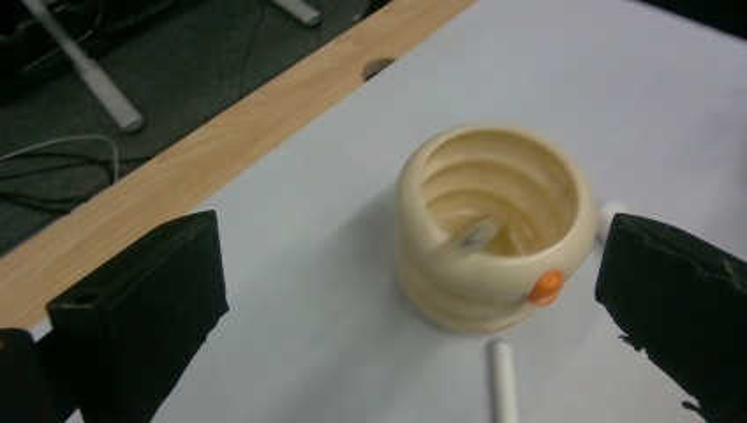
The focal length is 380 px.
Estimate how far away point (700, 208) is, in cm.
28.9
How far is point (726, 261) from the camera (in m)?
0.064
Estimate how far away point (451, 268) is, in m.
0.178
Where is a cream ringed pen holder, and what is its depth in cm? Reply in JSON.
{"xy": [495, 205], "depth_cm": 26.3}
